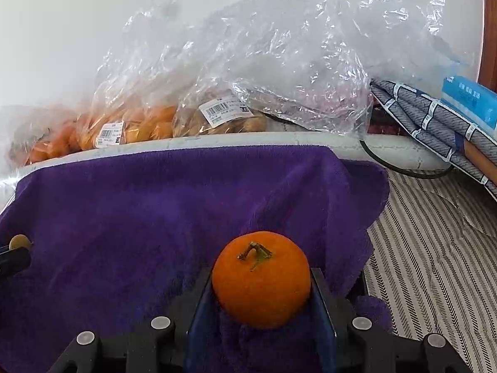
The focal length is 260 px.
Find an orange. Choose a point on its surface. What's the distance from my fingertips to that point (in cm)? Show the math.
Where the fingertips would meet: at (263, 279), depth: about 12.9 cm
Orange: at (261, 281), depth: about 9.2 cm
Ahead = object depth - fingertip depth = 9.2 - 12.9 = -3.7 cm
Right of the fingertips: about -0.1 cm
Down from the fingertips: about -1.0 cm
Distance = sqrt(ahead^2 + right^2 + down^2) = sqrt((-3.7)^2 + (-0.1)^2 + (-1.0)^2) = 3.8 cm
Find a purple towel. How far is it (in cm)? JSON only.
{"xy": [122, 232], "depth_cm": 18.5}
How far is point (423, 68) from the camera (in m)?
0.158
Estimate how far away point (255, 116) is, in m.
0.275
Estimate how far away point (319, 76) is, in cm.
22.3
